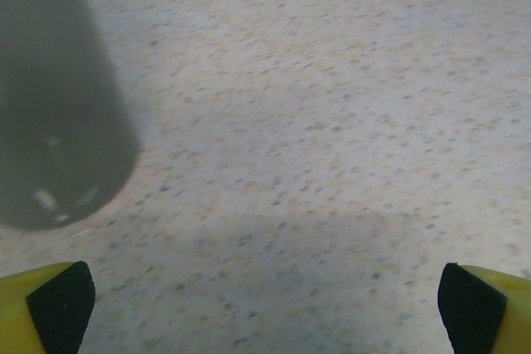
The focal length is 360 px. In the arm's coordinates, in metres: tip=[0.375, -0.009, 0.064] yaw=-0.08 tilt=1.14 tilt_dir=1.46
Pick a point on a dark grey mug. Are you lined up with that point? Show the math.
Dark grey mug: pixel (39, 97)
Going straight down, the gripper lands at: (259, 329)
Gap right in the picture ≈ -0.068 m
Gap up in the picture ≈ 0.047 m
Picture right, in the arm's axes = (cos(yaw), sin(yaw)) = (cos(-0.08), sin(-0.08)) = (0.997, -0.080)
Picture up, in the arm's axes = (-sin(yaw), cos(yaw)) = (0.080, 0.997)
Move = gap right × picture right + gap up × picture up = -0.068 × (0.997, -0.080) + 0.047 × (0.080, 0.997) = (-0.064, 0.052) m
Goal = tip + move = (0.375, -0.009) + (-0.064, 0.052) = (0.311, 0.043) m
Length of the move = √((-0.064)² + 0.052²) = 0.082 m
Lined up (within 0.02 m)? 0.082 ≥ 0.02, so no
